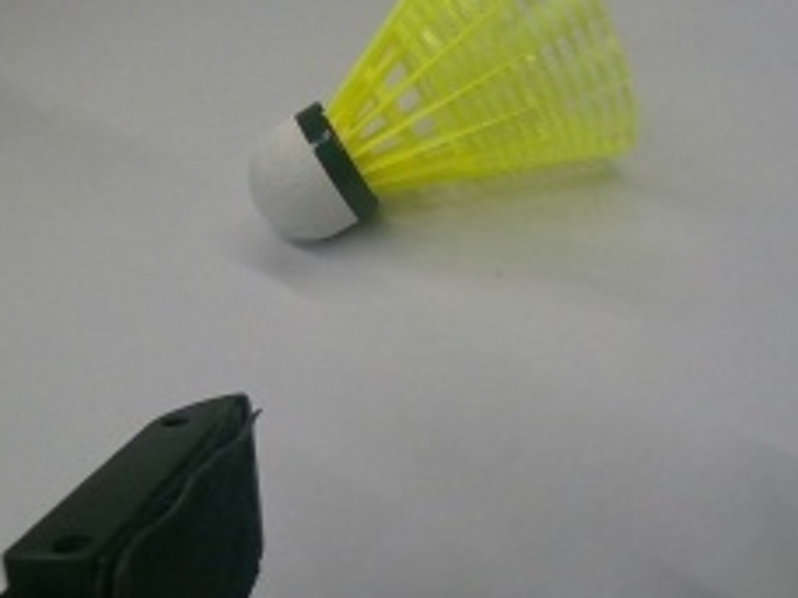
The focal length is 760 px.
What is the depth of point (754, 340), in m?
0.148
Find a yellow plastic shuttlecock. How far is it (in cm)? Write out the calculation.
Location: (484, 92)
Endpoints: (274, 130), (610, 34)
Apparent size = √((610 - 274)² + (130 - 34)²) = 349 px
Physical size ≈ 7.4 cm
Depth = focal length · physical size / apparent size = 760 · 7.4 / 349 = 16.1 cm
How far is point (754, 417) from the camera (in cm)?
13.7
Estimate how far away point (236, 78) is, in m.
0.230
